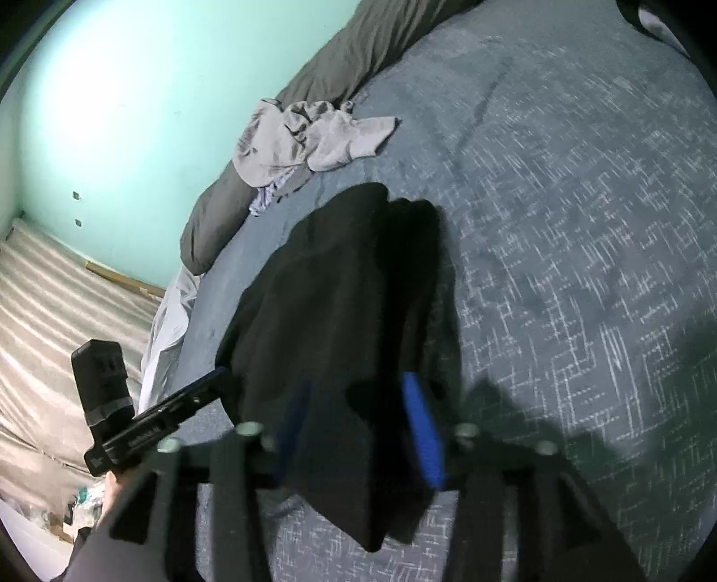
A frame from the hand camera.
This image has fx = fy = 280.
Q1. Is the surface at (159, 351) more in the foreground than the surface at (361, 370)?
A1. No

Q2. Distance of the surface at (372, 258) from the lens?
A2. 15.3 cm

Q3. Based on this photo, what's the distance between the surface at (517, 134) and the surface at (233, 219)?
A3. 95.5 cm

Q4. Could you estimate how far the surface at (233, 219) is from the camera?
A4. 89.4 cm

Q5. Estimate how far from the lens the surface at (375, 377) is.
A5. 13.2 cm

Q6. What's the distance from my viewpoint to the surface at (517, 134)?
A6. 15.4 cm

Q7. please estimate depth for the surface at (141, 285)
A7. 165.6 cm

